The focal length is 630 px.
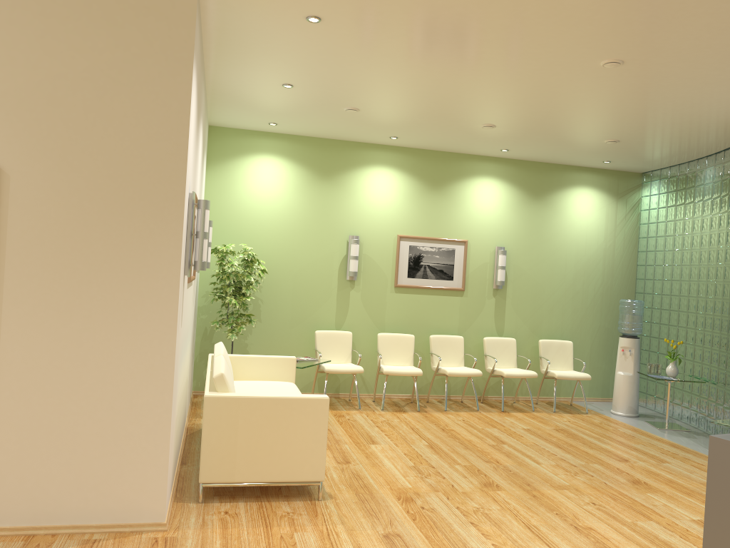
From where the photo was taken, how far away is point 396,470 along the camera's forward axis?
532 cm

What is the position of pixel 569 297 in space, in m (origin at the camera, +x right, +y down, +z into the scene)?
(2.92, 0.33, 9.01)

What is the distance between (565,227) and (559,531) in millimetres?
5535

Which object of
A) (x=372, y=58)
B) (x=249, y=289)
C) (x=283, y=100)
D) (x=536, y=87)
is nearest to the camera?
(x=372, y=58)

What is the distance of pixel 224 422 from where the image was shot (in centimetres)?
434

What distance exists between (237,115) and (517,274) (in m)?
4.31

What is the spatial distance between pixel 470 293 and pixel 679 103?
146 inches

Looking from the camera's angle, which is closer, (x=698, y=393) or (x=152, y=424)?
(x=152, y=424)

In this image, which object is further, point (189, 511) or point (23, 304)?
point (189, 511)

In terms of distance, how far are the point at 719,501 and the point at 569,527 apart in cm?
199

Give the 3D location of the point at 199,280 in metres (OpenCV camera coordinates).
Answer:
(-2.05, 0.08, 7.85)

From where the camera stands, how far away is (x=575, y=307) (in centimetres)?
903

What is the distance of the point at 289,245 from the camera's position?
26.6ft

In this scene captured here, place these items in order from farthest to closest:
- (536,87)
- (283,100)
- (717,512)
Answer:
(283,100), (536,87), (717,512)

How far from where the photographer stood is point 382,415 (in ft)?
24.1

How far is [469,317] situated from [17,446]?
20.0 feet

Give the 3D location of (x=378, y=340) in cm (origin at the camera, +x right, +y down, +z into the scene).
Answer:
(17, 86, 816)

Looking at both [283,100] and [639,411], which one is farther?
[639,411]

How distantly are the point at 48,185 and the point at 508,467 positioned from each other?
14.1ft

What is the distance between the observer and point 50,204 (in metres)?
3.69

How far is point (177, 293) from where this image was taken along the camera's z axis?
152 inches

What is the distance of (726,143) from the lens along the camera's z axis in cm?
713

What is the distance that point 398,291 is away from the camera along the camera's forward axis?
8.43 metres
